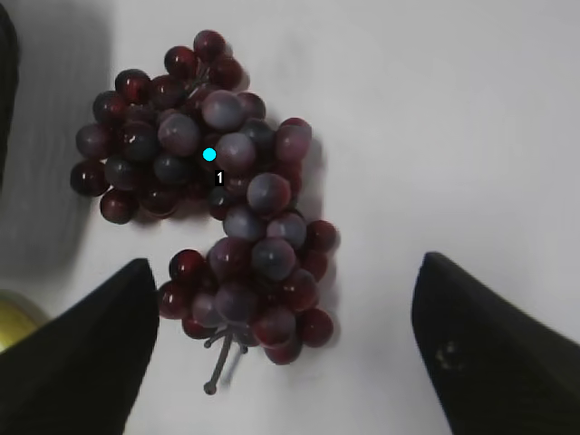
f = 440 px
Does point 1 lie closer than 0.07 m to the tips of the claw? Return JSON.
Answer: {"result": false}
